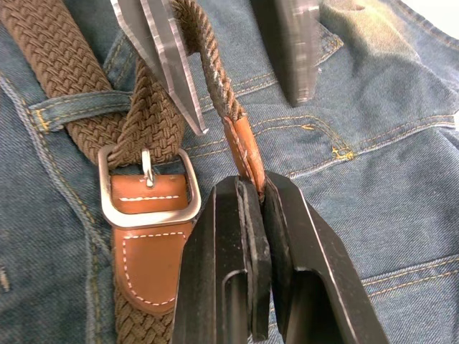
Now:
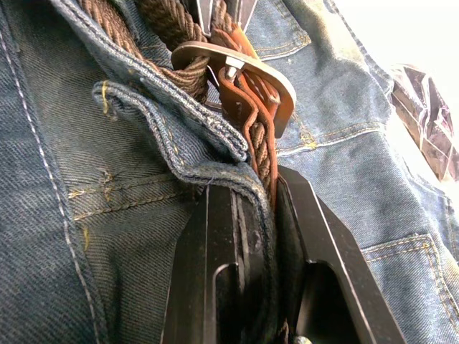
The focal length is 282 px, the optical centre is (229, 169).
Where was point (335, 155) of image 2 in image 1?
[380, 161]
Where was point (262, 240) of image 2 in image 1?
on the gripper
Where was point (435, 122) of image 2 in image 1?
out of view
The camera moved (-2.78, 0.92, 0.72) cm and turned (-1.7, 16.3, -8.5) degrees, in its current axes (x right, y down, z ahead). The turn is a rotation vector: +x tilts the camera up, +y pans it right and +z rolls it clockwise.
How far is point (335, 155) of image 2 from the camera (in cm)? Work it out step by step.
Same point in image 1: (380, 161)
Lens distortion: small
With the camera's turn undone = (380, 161) rotated by (1.7, -16.3, 8.5) degrees = (289, 168)
Shift in x = 289 - 335 = -46 px
Pixels from centre = 289 - 229 = 60 px
Depth = (focal length · move right - pixels from centre · move ahead) / shift = (282 · (-2.78) - 60 · 0.72) / (-46) = (-783.96 - 43.2) / (-46) = -827.16 / (-46) = 18.0 cm
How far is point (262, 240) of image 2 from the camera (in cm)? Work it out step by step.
Same point in image 1: it moves with the camera, so can't triangulate
Depth by eye ≈ 6.7 cm
